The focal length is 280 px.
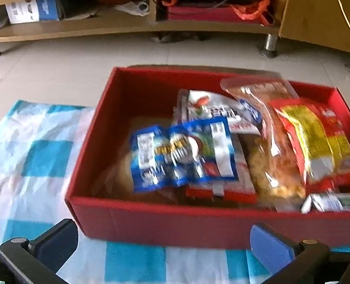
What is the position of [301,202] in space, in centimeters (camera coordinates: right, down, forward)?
(10.9, 5.1, 22.1)

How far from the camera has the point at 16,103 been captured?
1.260 feet

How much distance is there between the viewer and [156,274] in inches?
8.86

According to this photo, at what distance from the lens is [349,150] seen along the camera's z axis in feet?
0.759

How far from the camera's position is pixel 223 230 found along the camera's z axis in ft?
0.692

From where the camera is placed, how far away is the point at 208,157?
23.2 centimetres

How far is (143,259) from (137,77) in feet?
0.661

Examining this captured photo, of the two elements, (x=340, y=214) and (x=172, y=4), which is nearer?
(x=340, y=214)

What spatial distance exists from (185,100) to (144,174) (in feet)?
0.347

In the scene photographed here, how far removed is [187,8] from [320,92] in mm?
613

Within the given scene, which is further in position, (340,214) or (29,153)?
(29,153)

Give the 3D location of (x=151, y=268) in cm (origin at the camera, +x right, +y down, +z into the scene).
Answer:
(-2.0, 11.0, 22.8)

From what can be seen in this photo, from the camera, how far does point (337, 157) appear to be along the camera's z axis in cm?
22.7

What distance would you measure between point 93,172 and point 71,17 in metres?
0.858

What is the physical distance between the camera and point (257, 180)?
0.820 ft

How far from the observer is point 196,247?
0.788 feet

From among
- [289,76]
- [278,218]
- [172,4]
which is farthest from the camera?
[289,76]
